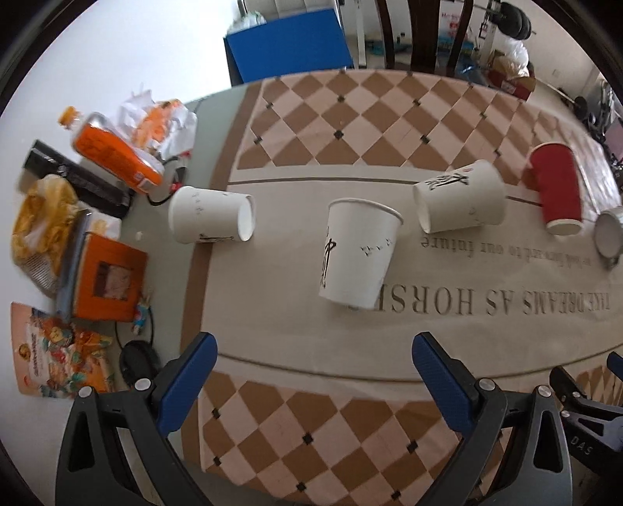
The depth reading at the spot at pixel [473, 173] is nineteen centimetres.
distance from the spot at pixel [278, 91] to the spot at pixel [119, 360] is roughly fifty-four centimetres
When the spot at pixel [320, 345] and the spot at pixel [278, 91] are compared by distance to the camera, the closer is the spot at pixel [320, 345].
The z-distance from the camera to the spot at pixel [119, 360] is twenty-seven centimetres.
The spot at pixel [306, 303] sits twenty-six centimetres from the camera.
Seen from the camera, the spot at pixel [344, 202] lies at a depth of twenty-one centimetres.
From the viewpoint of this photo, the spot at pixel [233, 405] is twenty-five centimetres away.
